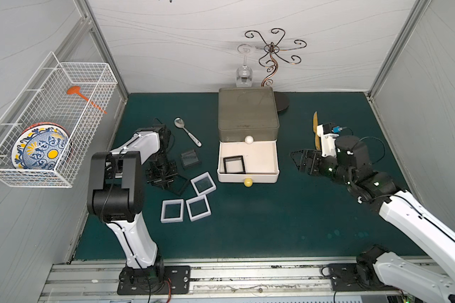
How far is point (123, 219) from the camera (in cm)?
53.4
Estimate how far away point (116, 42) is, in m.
1.045
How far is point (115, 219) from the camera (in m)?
0.532
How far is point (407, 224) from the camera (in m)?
0.496
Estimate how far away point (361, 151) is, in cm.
57.7
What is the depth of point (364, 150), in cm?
58.0
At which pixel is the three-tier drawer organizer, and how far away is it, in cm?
(249, 127), 85.3 cm
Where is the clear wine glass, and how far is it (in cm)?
(244, 74), 97.1 cm
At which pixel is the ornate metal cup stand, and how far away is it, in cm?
(268, 60), 87.2 cm
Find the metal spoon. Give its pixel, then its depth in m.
(178, 122), 1.110 m
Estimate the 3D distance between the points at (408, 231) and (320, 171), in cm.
23.6
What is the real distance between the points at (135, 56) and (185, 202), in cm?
64.0
